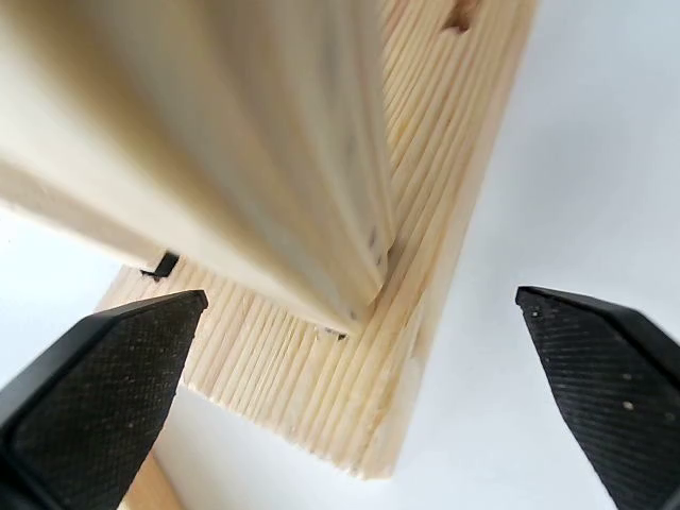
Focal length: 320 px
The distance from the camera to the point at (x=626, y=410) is 59 millimetres.
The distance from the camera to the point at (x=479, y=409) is 118 millimetres.
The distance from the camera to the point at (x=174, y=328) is 81 millimetres.
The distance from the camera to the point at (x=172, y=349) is 81 millimetres.
